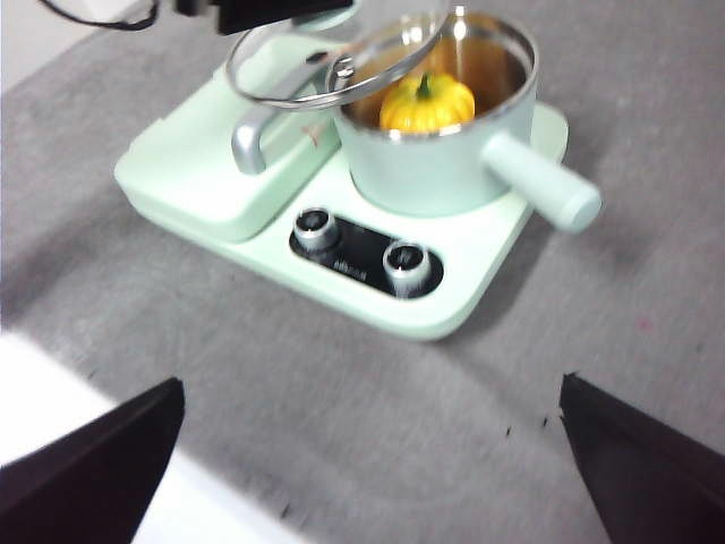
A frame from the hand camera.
Question: How far does the black control panel @ (x=360, y=261) lie from the point of view of this shot?
Answer: Estimated at 390 millimetres.

Question: Can you tell how far the spot at pixel (x=613, y=134) is from the camera?
Answer: The depth is 492 millimetres.

Question: The black control panel @ (x=360, y=261) from the spot at pixel (x=613, y=134), distance?
Answer: Around 288 millimetres.

